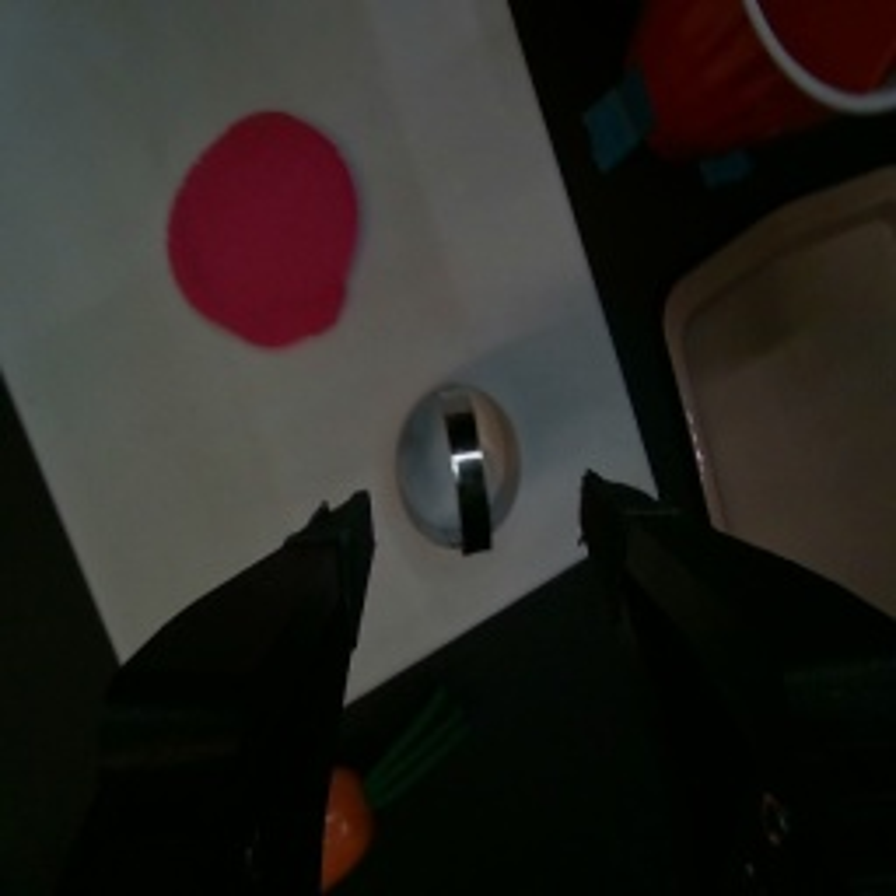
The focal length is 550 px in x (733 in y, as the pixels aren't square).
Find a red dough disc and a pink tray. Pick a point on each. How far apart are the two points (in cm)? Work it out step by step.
Red dough disc: at (264, 229), depth ≈ 25.4 cm
Pink tray: at (789, 355), depth ≈ 28.4 cm
Gap in the image plane ≈ 26.7 cm
Depth gap = 28.4 − 25.4 = 3.0 cm
Distance = √(gap in the image plane² + depth gap²) = √(26.7² + 3.0²) = 26.9 cm
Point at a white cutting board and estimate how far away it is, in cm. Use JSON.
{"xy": [439, 145], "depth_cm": 26.5}
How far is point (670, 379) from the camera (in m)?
0.284
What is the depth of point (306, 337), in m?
0.260
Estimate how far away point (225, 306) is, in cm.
25.5
